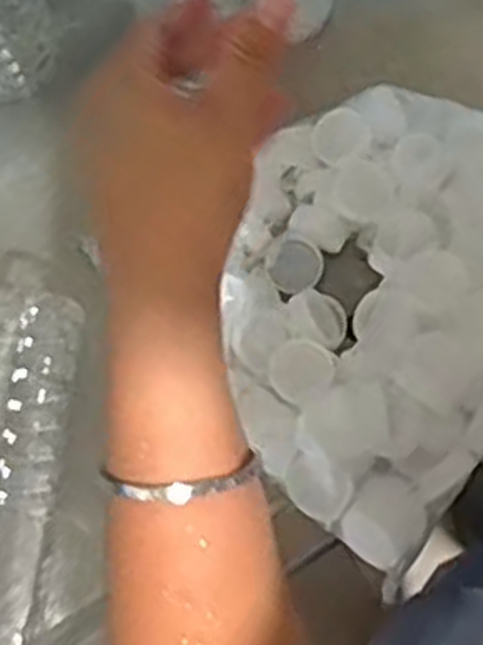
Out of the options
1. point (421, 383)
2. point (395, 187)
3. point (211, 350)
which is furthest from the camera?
point (395, 187)

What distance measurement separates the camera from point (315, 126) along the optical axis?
510mm

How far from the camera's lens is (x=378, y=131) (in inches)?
19.85

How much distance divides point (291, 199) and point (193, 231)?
20.6cm

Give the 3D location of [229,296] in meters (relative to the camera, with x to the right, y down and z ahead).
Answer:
(-0.006, -0.014, 0.491)

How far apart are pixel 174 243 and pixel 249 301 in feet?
0.596

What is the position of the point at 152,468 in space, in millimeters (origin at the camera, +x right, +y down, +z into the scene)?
(-28, 45, 314)

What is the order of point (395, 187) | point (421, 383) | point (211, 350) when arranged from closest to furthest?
point (211, 350), point (421, 383), point (395, 187)

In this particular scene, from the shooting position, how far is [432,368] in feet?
1.492

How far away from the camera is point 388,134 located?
1.656ft

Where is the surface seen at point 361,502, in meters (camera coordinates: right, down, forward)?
(0.056, 0.082, 0.465)

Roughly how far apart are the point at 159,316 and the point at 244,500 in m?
0.069

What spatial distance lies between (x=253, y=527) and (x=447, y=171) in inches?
9.45

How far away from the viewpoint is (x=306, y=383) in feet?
1.563

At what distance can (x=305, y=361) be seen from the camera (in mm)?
479

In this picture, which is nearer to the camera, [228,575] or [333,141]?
[228,575]

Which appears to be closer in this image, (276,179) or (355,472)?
(355,472)

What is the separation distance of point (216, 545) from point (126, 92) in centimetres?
15.4

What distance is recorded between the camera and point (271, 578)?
333mm

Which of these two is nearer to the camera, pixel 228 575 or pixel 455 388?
pixel 228 575

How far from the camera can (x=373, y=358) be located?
46.9 centimetres

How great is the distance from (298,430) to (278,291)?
82 mm

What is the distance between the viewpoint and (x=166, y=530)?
1.039 ft
